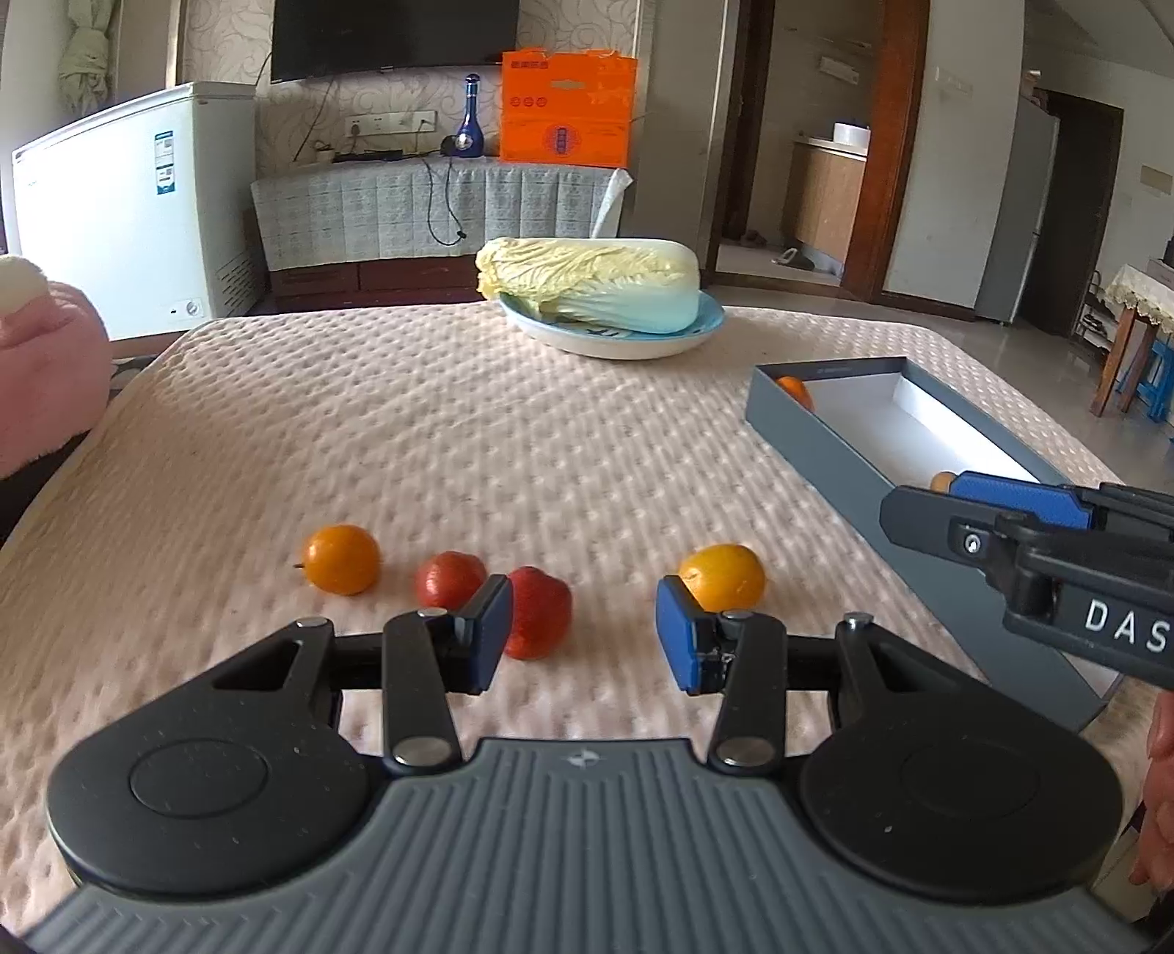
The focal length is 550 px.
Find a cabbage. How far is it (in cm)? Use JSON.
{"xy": [621, 282], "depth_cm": 43.2}
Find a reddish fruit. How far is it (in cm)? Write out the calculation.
Pixel: (540, 627)
Opposite edges: (537, 658), (541, 570)
Size in pixels = sqrt((541 - 537)^2 + (658 - 570)^2) = 88 px
Real size: about 3.4 cm
Distance = focal length * real size / size in pixels = 550 * 3.4 / 88 = 21.2 cm
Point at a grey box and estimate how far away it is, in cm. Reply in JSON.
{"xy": [931, 428], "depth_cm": 38.6}
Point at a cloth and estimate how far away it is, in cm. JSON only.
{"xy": [344, 210], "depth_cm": 146.8}
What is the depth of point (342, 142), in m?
1.652
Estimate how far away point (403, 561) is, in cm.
24.0
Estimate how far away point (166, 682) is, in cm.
16.1
